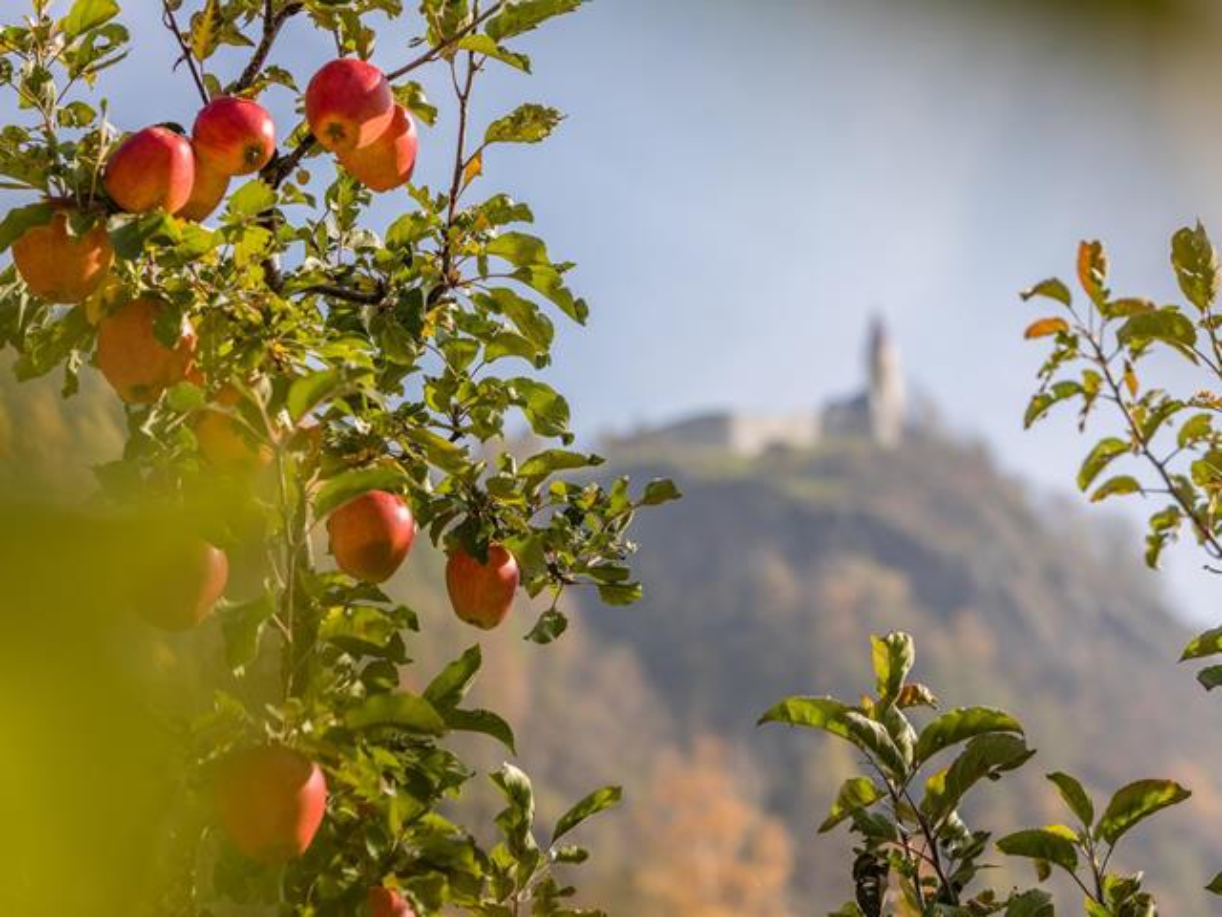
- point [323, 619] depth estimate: 4.3 ft
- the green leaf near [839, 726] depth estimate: 4.6 ft
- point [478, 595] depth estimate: 5.0 ft
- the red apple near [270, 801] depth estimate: 3.9 ft
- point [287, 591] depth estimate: 4.1 ft
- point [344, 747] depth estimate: 4.1 ft
